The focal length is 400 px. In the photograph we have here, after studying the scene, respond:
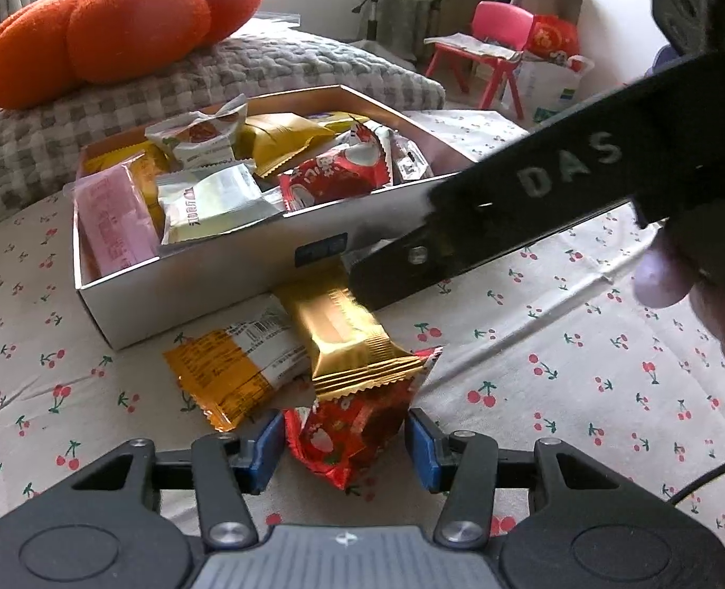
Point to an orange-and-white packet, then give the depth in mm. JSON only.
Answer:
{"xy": [237, 363], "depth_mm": 169}

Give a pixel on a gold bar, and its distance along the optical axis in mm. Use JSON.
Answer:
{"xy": [342, 330], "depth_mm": 159}

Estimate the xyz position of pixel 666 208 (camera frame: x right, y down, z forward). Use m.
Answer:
(0.062, -0.019, 0.061)

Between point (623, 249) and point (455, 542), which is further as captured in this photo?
point (623, 249)

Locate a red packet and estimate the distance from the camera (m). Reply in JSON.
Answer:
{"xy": [353, 432], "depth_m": 0.132}

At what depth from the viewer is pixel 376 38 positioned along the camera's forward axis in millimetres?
1706

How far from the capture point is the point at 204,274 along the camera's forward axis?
0.181 meters

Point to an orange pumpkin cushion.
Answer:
[110, 24]

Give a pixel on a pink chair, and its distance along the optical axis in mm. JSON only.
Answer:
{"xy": [496, 36], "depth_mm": 1367}

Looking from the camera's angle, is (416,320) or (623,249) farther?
(623,249)

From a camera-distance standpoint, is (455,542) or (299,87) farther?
(299,87)

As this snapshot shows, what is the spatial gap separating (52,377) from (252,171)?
0.564 feet

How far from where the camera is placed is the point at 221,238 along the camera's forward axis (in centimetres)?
17.3

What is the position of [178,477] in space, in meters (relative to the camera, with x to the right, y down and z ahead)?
(-0.046, 0.045, 0.083)

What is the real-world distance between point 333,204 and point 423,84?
1.168 feet

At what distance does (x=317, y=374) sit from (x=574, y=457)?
3.66 inches

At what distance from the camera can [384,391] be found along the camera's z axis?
0.136 meters

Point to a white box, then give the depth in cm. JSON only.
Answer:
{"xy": [200, 283], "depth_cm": 18.3}

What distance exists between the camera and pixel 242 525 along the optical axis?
0.059 meters

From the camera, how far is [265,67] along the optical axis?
1.181 ft

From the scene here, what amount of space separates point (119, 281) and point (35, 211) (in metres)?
0.222

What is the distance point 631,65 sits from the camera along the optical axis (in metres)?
1.178

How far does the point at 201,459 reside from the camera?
8.2 cm
